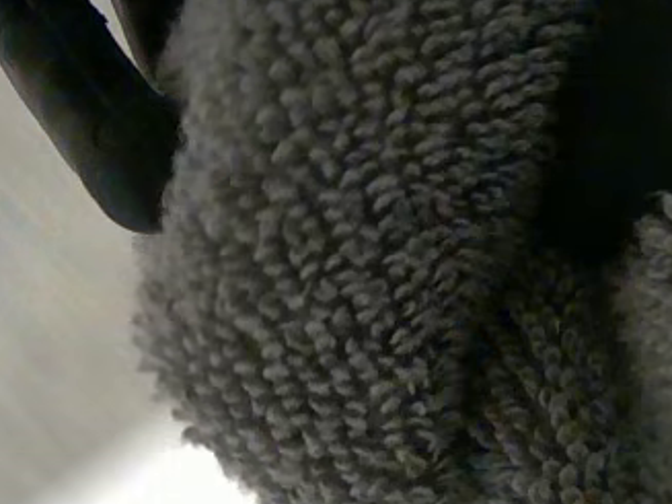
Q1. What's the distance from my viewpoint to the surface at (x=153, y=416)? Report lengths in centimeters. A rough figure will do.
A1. 58

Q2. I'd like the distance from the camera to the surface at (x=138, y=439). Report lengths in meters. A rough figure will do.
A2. 0.58

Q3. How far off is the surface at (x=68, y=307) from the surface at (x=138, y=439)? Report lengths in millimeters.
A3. 105

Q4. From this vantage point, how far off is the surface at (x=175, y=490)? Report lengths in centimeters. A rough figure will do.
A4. 55

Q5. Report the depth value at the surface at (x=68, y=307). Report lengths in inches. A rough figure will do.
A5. 22

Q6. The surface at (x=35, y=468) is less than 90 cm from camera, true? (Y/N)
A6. Y.

